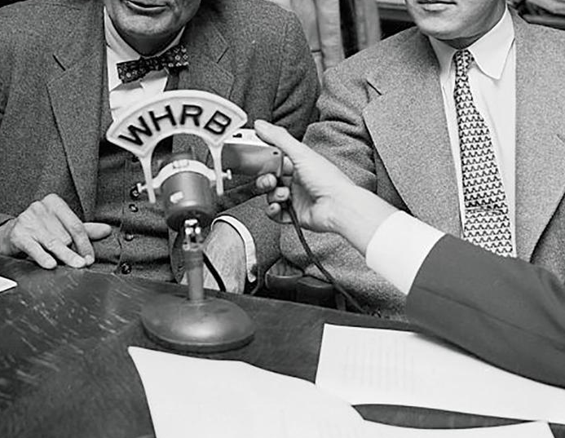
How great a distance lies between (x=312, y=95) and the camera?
2.39 m

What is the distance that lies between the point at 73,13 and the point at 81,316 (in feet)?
2.74

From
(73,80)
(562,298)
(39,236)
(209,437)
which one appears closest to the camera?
(209,437)

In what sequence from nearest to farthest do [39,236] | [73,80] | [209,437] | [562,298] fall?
[209,437]
[562,298]
[39,236]
[73,80]

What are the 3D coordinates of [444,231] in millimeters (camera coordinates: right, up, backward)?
(259, -19, -2036)

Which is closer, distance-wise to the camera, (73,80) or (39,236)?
(39,236)

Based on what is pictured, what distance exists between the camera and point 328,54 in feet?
10.4

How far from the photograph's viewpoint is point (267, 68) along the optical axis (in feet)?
7.57

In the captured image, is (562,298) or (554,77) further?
(554,77)

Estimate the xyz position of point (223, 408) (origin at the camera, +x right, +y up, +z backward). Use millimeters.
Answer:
(-59, -188, -1277)

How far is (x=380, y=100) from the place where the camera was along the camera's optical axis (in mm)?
2088

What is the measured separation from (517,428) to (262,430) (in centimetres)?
27

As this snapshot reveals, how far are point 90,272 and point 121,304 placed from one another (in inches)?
5.7

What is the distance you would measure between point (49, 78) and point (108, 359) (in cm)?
86

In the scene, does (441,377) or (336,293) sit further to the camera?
(336,293)

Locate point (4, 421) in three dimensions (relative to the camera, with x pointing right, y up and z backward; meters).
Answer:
(-0.28, -0.20, -1.28)

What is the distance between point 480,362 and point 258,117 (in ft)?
3.08

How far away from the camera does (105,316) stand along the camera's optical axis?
157 cm

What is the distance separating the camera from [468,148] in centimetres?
206

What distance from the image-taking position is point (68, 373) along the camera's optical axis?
1.40 metres

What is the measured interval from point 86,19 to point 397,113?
0.58 meters

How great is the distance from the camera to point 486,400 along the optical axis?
1367mm

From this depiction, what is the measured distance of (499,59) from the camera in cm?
211
